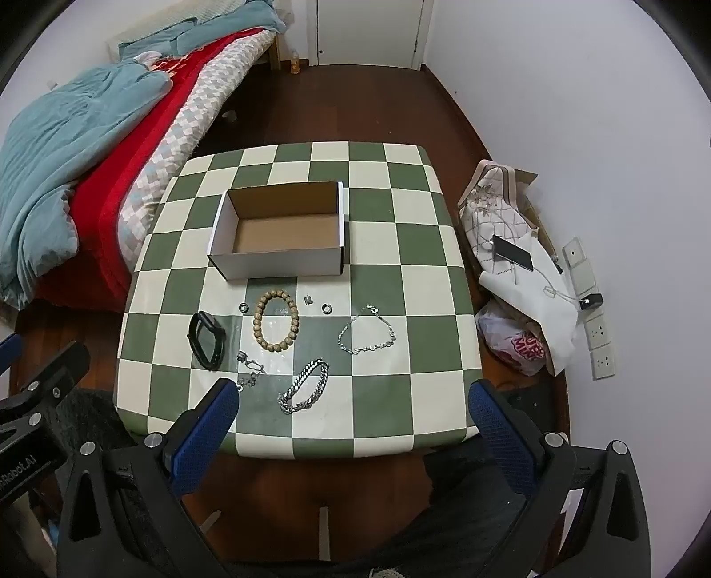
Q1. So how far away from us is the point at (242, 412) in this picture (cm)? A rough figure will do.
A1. ~31 centimetres

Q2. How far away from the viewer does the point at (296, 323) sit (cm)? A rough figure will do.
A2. ~35 centimetres

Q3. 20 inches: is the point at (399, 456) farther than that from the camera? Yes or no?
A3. Yes

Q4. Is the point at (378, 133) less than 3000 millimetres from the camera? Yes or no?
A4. Yes

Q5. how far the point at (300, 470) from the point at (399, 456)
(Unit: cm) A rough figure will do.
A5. ~28 centimetres

